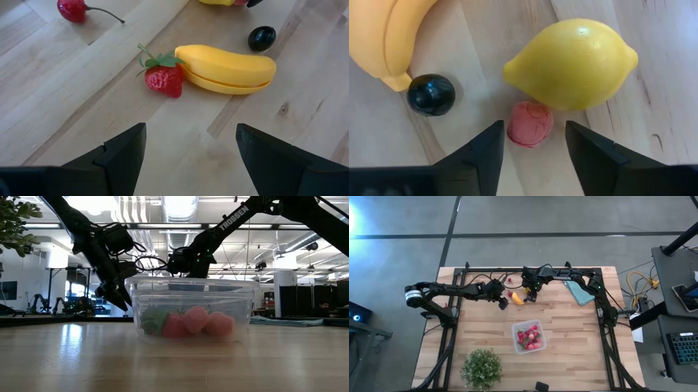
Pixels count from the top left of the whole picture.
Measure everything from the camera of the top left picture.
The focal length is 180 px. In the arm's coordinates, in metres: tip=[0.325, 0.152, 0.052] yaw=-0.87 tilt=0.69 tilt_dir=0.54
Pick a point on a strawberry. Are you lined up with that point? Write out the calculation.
Strawberry: pixel (163, 79)
Where the gripper would land if lowered straight down: (180, 138)
Error right in the picture ≈ -0.018 m
Error up in the picture ≈ 0.041 m
Picture right, in the arm's axes = (cos(yaw), sin(yaw)) = (cos(-0.87), sin(-0.87)) = (0.645, -0.764)
Picture up, in the arm's axes = (-sin(yaw), cos(yaw)) = (0.764, 0.645)
Move = error right × picture right + error up × picture up = -0.018 × (0.645, -0.764) + 0.041 × (0.764, 0.645) = (0.020, 0.040) m
Goal = tip + move = (0.325, 0.152) + (0.020, 0.040) = (0.345, 0.192) m
Distance to move = √(0.020² + 0.040²) = 0.045 m
Lined up (within 0.02 m)? 0.045 ≥ 0.02, so no
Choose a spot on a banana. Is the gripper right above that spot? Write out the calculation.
Banana: pixel (226, 68)
Where the gripper would land if lowered straight down: (180, 138)
Error right in the picture ≈ 0.032 m
Error up in the picture ≈ 0.052 m
Picture right, in the arm's axes = (cos(yaw), sin(yaw)) = (cos(-0.87), sin(-0.87)) = (0.645, -0.764)
Picture up, in the arm's axes = (-sin(yaw), cos(yaw)) = (0.764, 0.645)
Move = error right × picture right + error up × picture up = 0.032 × (0.645, -0.764) + 0.052 × (0.764, 0.645) = (0.060, 0.009) m
Goal = tip + move = (0.325, 0.152) + (0.060, 0.009) = (0.385, 0.161) m
Distance to move = √(0.060² + 0.009²) = 0.061 m
Lined up (within 0.02 m)? 0.061 ≥ 0.02, so no
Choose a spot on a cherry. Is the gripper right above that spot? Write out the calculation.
Cherry: pixel (72, 8)
Where the gripper would land if lowered straight down: (180, 138)
Error right in the picture ≈ -0.098 m
Error up in the picture ≈ 0.107 m
Picture right, in the arm's axes = (cos(yaw), sin(yaw)) = (cos(-0.87), sin(-0.87)) = (0.645, -0.764)
Picture up, in the arm's axes = (-sin(yaw), cos(yaw)) = (0.764, 0.645)
Move = error right × picture right + error up × picture up = -0.098 × (0.645, -0.764) + 0.107 × (0.764, 0.645) = (0.019, 0.144) m
Goal = tip + move = (0.325, 0.152) + (0.019, 0.144) = (0.344, 0.296) m
Distance to move = √(0.019² + 0.144²) = 0.145 m
Lined up (within 0.02 m)? 0.145 ≥ 0.02, so no
